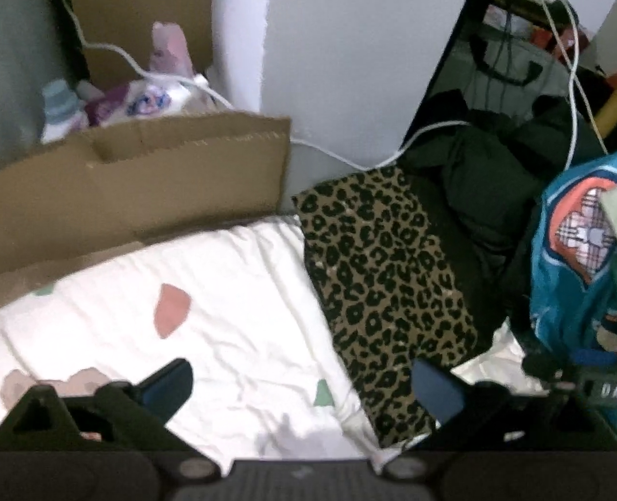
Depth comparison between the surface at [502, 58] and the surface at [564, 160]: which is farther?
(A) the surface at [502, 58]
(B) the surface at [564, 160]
A
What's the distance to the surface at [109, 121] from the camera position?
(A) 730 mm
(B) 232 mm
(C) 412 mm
C
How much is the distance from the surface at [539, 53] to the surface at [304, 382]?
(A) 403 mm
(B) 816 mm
B
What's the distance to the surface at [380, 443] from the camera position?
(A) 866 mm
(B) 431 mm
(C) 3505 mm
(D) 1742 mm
B
